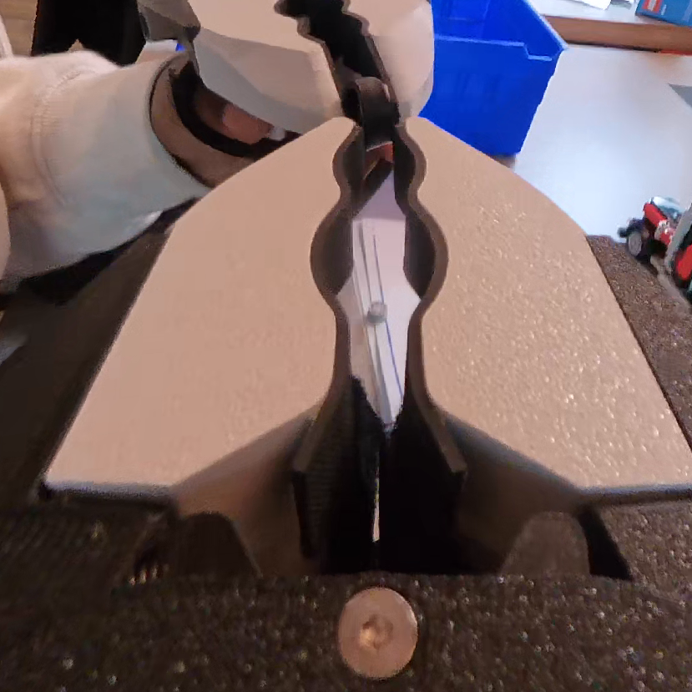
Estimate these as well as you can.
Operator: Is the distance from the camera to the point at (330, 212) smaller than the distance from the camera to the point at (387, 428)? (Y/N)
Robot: Y.
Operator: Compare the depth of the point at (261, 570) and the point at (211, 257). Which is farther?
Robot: The point at (261, 570).
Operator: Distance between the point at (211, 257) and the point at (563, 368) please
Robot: 47 millimeters.
